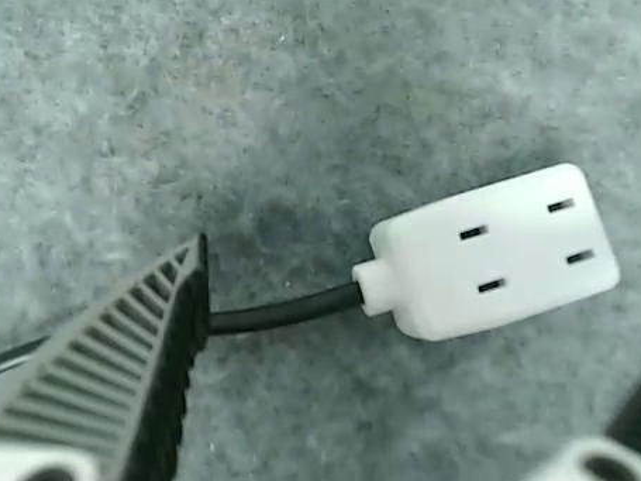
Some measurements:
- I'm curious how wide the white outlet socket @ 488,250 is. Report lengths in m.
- About 0.030 m
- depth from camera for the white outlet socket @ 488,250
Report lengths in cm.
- About 14.1 cm
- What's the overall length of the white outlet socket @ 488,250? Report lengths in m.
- About 0.056 m
